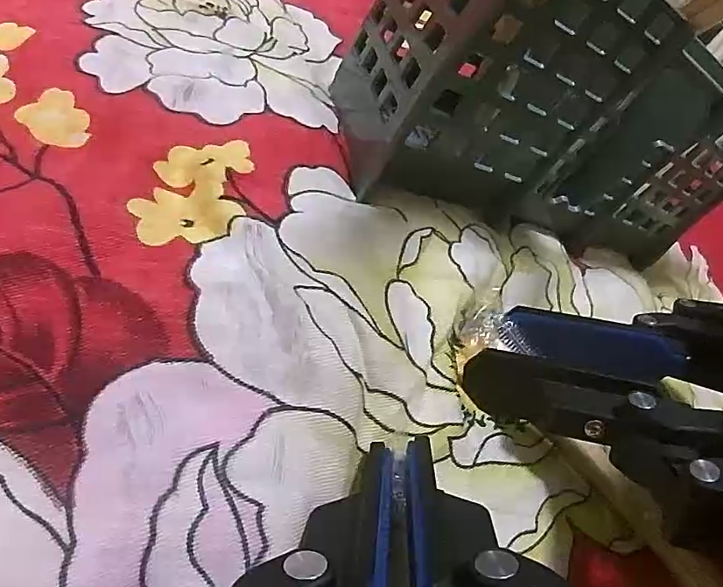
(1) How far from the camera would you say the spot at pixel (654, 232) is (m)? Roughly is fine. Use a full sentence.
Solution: The depth of the spot at pixel (654, 232) is 0.23 m.
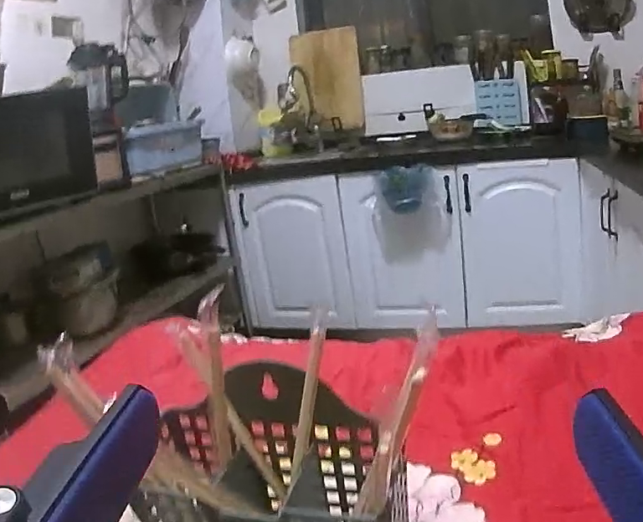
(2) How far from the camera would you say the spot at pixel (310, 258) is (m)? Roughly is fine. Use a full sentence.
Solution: The depth of the spot at pixel (310, 258) is 1.90 m.
